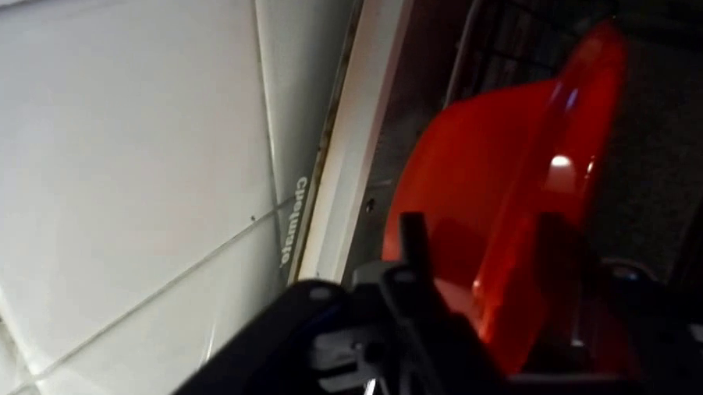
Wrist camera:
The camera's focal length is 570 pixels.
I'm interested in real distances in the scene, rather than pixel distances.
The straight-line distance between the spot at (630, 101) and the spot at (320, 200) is 26.2 cm.
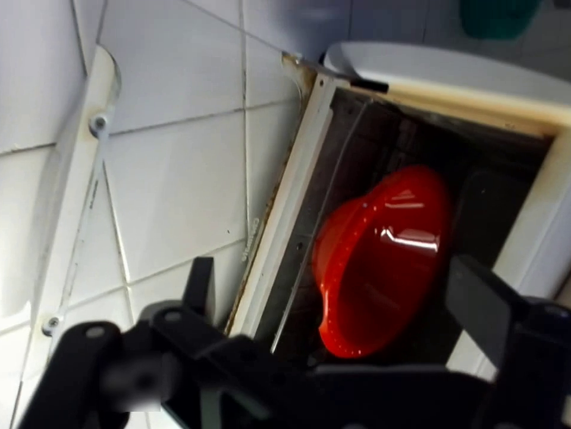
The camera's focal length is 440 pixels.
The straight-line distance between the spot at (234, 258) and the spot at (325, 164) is 11.1 cm.
